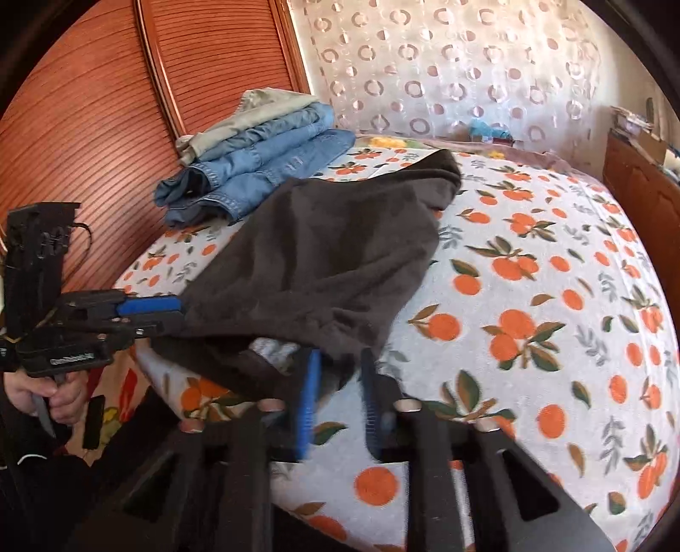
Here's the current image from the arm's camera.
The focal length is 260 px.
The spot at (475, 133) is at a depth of 143.7 cm.
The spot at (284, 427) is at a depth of 7.0 cm.
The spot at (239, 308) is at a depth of 17.1 cm.
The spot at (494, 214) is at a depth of 22.8 cm.
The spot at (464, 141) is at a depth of 158.6 cm.
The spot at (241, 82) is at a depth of 76.5 cm.
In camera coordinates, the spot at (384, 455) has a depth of 6.5 cm.
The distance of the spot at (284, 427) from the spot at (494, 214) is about 26.6 cm.
